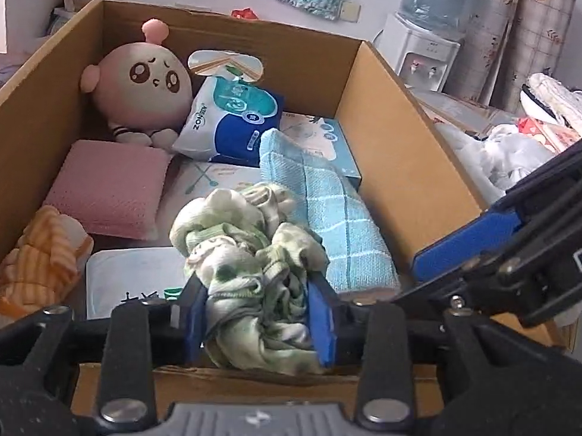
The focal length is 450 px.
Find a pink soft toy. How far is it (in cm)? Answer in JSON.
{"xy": [141, 87], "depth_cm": 39.4}
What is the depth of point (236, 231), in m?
0.170
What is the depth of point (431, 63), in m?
1.670
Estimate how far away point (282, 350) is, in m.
0.142
